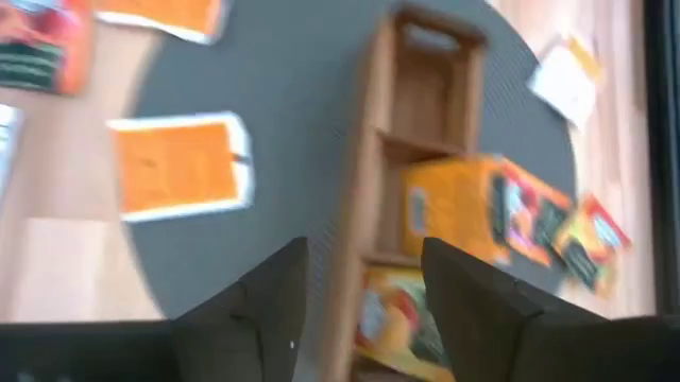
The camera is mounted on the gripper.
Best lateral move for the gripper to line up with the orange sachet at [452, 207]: right.
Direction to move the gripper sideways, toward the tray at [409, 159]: right.
